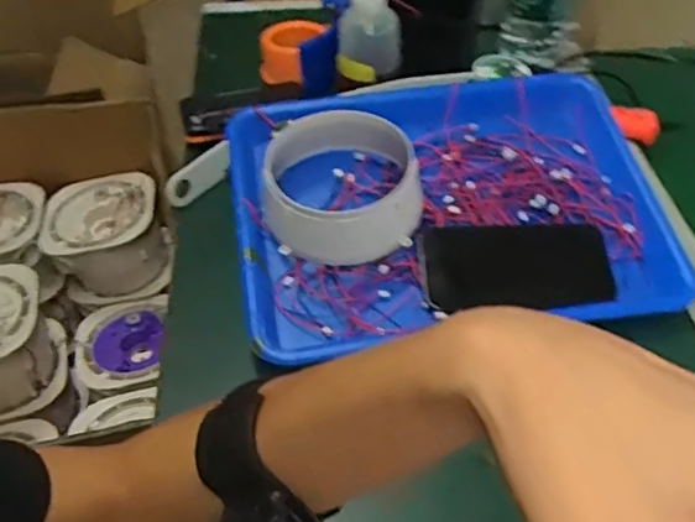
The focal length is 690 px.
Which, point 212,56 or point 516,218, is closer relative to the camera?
point 516,218

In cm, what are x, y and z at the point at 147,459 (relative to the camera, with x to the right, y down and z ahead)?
(-9.3, 9.3, 32.3)

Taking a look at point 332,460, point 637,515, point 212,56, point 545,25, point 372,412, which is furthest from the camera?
point 212,56

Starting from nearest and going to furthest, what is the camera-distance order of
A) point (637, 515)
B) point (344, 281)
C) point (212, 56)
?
point (637, 515)
point (344, 281)
point (212, 56)

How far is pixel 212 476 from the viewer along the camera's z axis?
30.5 centimetres

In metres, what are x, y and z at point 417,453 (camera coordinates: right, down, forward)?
(0.027, 0.073, 0.262)

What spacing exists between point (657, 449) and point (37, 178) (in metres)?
0.877

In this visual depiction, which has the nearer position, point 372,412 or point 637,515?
point 637,515

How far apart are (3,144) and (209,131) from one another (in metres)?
0.339

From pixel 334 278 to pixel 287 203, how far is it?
7.5 centimetres

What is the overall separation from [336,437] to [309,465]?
25 mm

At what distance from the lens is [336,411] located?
25.5cm

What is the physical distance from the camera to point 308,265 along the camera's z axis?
539mm

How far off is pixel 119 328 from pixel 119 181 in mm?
192

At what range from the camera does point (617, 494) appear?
175 mm

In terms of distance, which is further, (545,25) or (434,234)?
(545,25)

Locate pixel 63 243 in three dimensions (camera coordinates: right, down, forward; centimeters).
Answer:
(-33.6, -2.1, 81.8)

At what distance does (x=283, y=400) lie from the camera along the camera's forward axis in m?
0.284

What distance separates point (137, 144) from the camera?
34.57 inches

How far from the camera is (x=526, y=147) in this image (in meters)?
0.605

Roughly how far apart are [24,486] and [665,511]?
0.247 metres

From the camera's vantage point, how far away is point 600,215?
55.6cm

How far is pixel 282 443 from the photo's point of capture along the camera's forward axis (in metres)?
0.278
